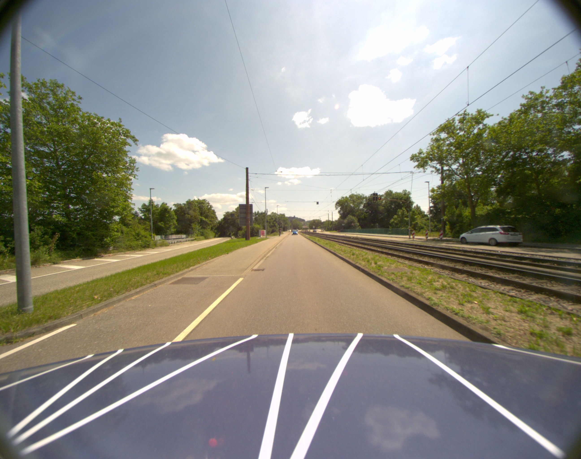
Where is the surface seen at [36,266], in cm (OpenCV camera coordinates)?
(-1640, 221, 1314)

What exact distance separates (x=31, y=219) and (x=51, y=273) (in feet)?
24.2

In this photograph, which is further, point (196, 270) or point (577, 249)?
point (577, 249)

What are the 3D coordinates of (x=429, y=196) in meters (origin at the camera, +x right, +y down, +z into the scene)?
(18.74, -4.83, 27.71)

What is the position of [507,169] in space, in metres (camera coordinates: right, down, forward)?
(24.33, -7.01, 23.01)

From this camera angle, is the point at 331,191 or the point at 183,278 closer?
the point at 183,278

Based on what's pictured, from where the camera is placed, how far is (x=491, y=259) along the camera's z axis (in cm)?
862

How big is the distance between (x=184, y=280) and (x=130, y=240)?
75.0 ft

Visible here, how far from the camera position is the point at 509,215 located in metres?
21.0

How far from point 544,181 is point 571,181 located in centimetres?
159

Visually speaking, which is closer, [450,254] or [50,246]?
[450,254]

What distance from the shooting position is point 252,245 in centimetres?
1897

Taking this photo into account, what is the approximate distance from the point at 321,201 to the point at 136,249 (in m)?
24.7

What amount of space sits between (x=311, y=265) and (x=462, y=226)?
29051 mm

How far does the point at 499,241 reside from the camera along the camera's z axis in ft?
52.6

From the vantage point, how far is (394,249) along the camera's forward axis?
13422 mm

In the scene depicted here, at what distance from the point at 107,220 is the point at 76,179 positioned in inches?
153

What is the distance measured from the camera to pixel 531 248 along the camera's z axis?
14270 millimetres

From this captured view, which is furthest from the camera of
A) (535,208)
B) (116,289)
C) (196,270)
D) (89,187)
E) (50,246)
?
(535,208)

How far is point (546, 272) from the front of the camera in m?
6.62

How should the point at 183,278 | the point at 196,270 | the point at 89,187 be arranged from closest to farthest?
the point at 183,278
the point at 196,270
the point at 89,187

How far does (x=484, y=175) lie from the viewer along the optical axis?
25739mm

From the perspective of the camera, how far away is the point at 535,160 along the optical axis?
55.9 feet
